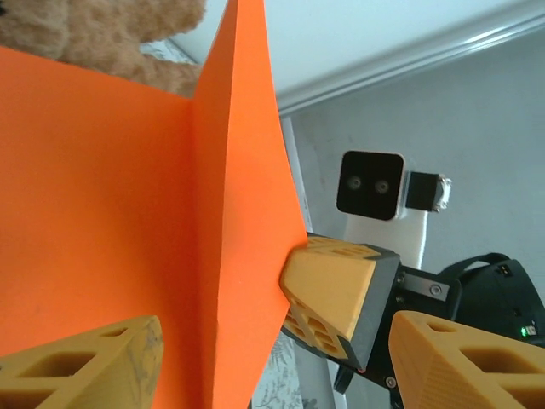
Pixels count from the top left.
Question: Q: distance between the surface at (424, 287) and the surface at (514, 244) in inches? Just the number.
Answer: 25.1

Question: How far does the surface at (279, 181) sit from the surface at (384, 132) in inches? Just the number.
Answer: 30.1

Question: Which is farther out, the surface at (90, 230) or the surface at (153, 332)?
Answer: surface at (90, 230)

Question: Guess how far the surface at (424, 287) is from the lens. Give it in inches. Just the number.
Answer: 7.3

